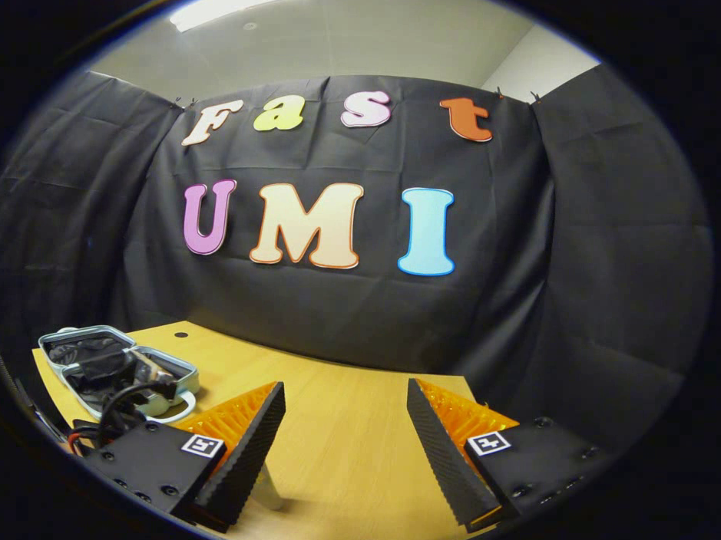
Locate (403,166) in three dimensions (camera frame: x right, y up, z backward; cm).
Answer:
(14.9, 39.8, -75.8)

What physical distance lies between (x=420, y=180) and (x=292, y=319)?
671 mm

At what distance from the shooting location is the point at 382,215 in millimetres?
759

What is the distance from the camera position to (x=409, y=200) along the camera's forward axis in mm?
752

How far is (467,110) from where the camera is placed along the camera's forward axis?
73.3cm

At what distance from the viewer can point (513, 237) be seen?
71.5 centimetres

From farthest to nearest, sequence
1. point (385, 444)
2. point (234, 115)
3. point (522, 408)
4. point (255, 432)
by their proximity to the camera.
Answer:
point (234, 115) → point (522, 408) → point (385, 444) → point (255, 432)

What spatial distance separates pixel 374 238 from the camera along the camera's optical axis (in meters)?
0.758

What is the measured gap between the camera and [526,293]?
2.396 feet

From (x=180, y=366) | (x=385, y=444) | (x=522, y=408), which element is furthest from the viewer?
(x=522, y=408)

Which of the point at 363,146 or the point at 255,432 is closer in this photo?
the point at 255,432

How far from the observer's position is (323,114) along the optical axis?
2.602 feet

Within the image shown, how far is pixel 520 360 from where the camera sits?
0.735m

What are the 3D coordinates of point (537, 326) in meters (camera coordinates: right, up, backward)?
(0.659, -0.229, -0.716)

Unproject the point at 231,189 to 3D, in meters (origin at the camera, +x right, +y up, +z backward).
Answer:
(-0.469, 0.339, -0.773)

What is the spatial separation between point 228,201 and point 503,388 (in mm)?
1334

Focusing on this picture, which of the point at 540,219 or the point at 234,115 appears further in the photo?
the point at 234,115

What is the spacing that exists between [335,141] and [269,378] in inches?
35.74

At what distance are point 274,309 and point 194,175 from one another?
0.753 meters

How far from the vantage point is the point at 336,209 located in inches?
30.33

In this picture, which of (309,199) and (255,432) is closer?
(255,432)

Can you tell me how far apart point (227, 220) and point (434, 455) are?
0.932 m

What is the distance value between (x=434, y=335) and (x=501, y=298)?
0.875 feet
